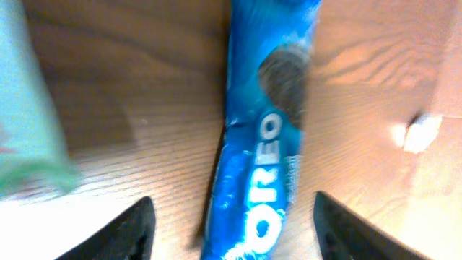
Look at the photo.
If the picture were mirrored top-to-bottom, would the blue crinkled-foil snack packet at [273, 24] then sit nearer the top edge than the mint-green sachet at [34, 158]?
No
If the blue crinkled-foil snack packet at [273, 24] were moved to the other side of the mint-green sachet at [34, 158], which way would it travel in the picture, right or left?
Left
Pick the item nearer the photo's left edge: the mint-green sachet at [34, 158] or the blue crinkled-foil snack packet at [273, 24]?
The mint-green sachet
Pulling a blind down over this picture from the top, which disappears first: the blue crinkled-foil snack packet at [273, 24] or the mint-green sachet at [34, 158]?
The blue crinkled-foil snack packet
